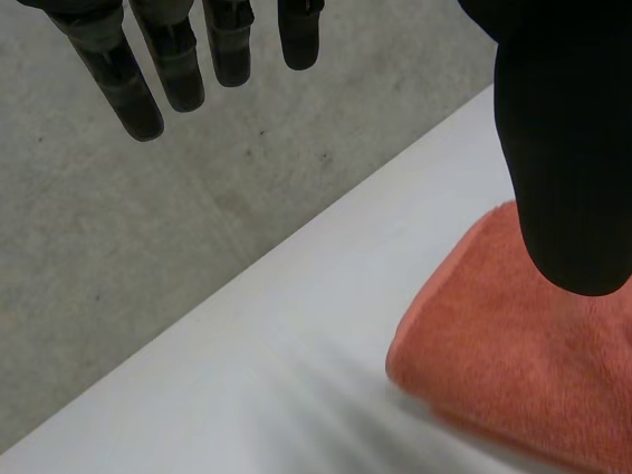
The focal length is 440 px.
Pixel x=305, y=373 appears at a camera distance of 40 cm.
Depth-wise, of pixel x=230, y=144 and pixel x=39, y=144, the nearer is pixel x=39, y=144.
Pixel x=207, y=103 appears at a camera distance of 66 cm.
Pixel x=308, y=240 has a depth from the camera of 68 cm.
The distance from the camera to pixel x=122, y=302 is 64 cm.
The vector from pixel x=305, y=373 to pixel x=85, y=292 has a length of 39 cm.
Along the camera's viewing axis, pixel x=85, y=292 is 62 cm out.
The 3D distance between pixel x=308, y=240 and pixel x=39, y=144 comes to 39 cm.
